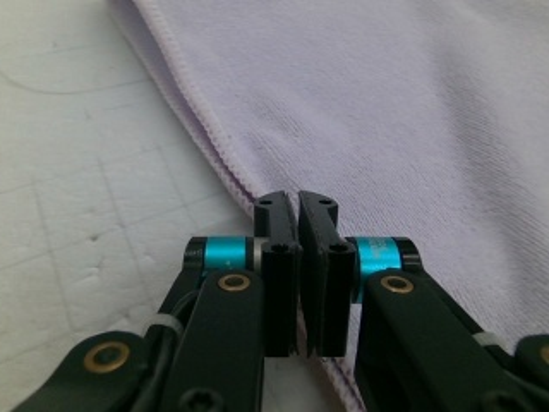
front-most of pixel (541, 122), pixel (385, 186)	Pixel (385, 186).
pixel (429, 112) distance from lens	16.1 centimetres.
camera-to-pixel (350, 277) distance	7.4 centimetres.
camera proximity pixel (148, 124) vs the towel @ (448, 129)	Pixel (148, 124).
measured distance pixel (429, 112) to the towel @ (448, 129)	1.1 centimetres.
distance camera to pixel (206, 83)	14.5 centimetres.
